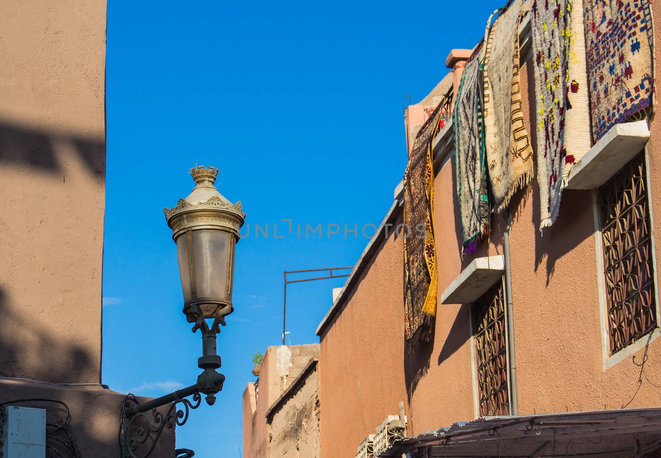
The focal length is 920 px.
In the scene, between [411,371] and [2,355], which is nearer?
[2,355]

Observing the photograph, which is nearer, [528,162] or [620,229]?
[620,229]

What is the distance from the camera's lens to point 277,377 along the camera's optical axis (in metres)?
17.8

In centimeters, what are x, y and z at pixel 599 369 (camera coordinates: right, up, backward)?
(168, -88, -577)

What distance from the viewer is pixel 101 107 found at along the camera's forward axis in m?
4.97

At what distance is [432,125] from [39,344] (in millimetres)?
5946

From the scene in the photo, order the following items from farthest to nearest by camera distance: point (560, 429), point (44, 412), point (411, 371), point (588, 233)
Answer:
point (411, 371)
point (588, 233)
point (560, 429)
point (44, 412)

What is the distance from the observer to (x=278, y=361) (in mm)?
17812

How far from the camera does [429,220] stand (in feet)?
30.6

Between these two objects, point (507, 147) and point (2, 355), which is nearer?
point (2, 355)

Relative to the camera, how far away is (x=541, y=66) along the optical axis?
6660 mm

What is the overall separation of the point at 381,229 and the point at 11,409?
7.52 meters

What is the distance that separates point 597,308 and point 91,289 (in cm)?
313

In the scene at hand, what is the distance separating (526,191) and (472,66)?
68.0 inches

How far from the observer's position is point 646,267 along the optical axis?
531cm

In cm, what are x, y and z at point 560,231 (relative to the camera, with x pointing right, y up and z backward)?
(161, -2, -644)

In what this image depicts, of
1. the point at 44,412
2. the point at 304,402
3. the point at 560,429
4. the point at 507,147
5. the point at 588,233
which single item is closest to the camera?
the point at 44,412

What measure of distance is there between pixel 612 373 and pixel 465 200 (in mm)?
2816

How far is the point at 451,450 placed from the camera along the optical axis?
7.32 metres

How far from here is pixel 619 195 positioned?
18.6 ft

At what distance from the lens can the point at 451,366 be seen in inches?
340

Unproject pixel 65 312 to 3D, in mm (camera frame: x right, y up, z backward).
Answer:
(-1294, -409, -4484)

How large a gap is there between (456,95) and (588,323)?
3.31 metres
